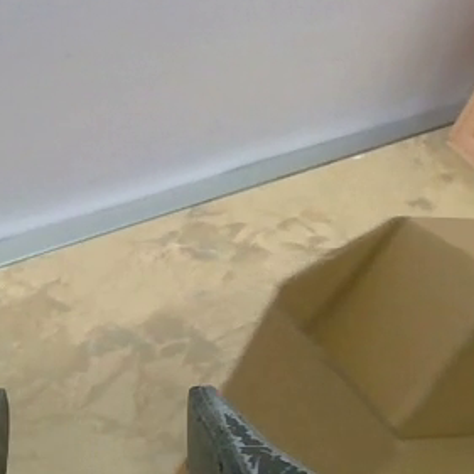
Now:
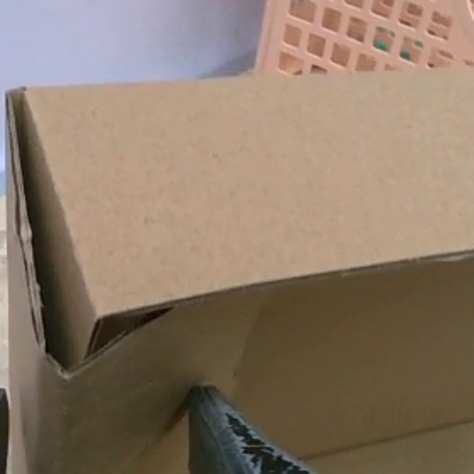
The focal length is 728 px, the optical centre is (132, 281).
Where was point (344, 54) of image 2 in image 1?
out of view
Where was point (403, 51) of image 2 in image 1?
out of view
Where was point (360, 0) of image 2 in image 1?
out of view
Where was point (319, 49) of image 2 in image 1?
out of view
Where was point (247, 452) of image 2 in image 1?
on the gripper
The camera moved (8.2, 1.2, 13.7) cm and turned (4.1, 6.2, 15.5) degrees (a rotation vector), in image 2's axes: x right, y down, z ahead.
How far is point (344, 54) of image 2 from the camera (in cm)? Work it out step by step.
Same point in image 1: out of view, so can't triangulate
Depth ≈ 50.2 cm
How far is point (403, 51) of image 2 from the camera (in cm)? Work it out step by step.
Same point in image 1: out of view, so can't triangulate
Depth ≈ 46.8 cm
